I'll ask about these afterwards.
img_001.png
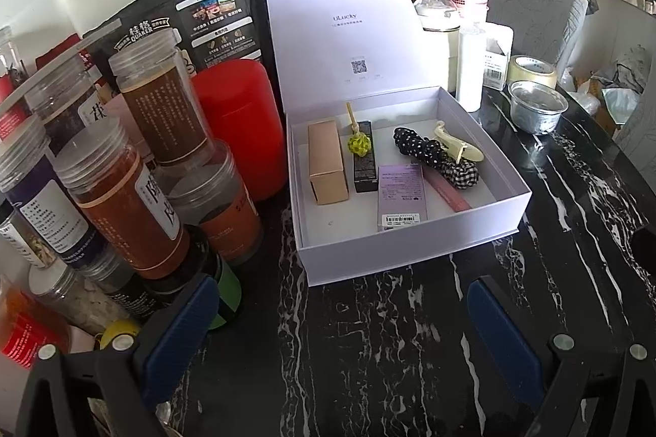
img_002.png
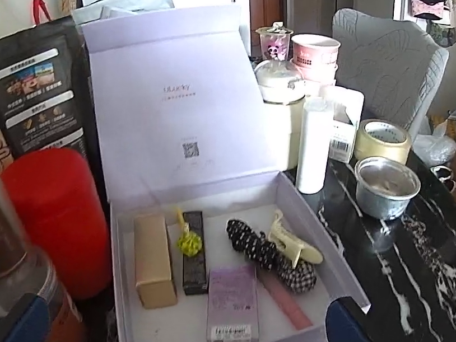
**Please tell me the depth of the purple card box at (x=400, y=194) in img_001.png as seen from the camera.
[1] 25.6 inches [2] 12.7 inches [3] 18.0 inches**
2

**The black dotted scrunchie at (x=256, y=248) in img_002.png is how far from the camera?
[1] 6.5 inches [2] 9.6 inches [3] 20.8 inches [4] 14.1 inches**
4

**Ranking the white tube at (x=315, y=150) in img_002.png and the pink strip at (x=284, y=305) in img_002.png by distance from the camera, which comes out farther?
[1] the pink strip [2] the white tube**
2

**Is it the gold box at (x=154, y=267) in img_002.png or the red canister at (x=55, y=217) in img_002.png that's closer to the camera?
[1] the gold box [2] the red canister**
2

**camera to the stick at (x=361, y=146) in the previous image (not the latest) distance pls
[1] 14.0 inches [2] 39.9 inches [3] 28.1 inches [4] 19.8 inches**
1

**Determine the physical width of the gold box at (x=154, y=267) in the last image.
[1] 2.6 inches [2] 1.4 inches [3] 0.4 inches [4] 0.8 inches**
2

